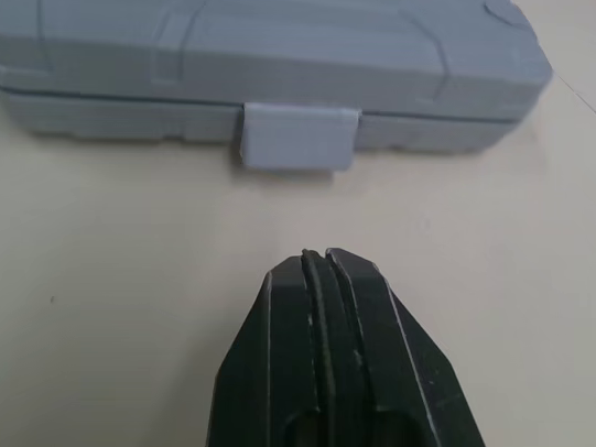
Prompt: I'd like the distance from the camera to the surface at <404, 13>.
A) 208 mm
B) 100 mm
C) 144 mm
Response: C

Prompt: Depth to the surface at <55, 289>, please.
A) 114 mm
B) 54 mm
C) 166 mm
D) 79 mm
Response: A

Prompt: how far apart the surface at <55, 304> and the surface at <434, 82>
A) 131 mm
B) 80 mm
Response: A

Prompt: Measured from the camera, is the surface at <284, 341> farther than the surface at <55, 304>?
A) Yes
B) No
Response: B

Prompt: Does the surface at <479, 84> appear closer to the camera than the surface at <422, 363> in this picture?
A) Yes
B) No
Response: B

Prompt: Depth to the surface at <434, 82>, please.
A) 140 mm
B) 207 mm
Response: A

